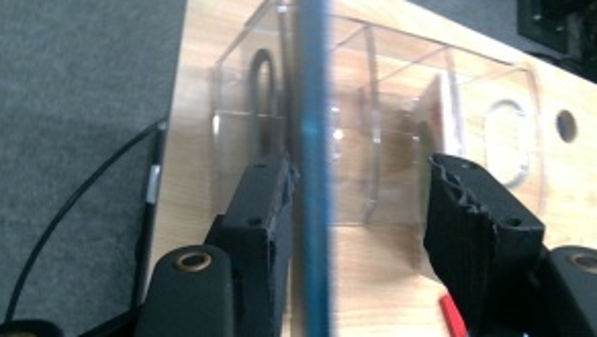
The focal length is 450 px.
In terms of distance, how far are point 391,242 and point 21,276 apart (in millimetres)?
749

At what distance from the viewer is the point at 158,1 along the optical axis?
1055 millimetres

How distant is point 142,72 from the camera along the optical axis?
3.329ft

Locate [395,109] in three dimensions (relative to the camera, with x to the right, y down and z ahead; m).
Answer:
(0.107, -0.065, 0.488)

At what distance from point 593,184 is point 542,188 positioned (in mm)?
372

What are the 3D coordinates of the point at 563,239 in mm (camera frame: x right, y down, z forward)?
(370, 100, 599)

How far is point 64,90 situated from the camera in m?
0.938

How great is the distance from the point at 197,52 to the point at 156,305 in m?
0.365

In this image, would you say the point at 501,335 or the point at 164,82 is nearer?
the point at 501,335

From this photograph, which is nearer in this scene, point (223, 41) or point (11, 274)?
point (223, 41)

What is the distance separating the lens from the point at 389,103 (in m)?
0.485

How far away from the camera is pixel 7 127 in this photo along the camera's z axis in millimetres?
884

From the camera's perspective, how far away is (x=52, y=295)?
87.7cm

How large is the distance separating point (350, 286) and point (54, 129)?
75.6 cm

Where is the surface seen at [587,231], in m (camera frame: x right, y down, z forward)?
(0.425, 0.093, 0.627)

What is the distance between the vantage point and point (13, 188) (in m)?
0.875

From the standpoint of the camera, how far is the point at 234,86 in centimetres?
39.1

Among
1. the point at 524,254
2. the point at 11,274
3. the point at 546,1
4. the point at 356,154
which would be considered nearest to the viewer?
the point at 524,254

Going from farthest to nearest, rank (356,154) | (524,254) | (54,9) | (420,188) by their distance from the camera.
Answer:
1. (54,9)
2. (356,154)
3. (420,188)
4. (524,254)

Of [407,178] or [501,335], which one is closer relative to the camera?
[501,335]

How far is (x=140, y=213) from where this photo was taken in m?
0.969

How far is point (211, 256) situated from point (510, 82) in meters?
0.400

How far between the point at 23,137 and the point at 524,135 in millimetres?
899
